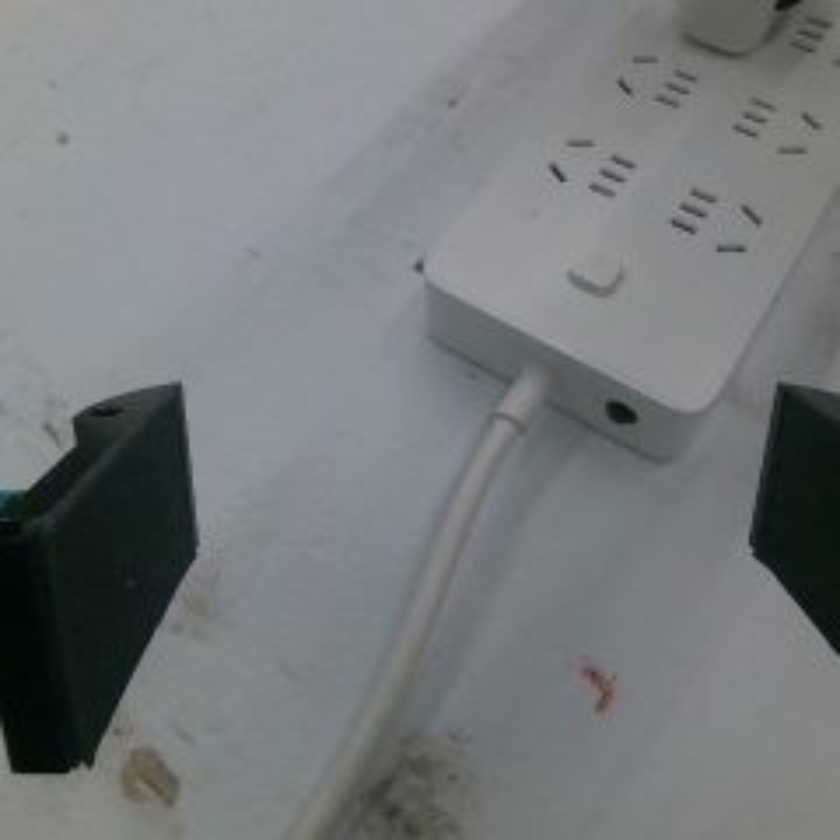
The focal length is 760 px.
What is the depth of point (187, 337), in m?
0.242
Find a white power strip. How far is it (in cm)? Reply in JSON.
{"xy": [610, 267], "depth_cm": 20.3}
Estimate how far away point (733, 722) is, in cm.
17.7
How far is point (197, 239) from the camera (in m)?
0.261
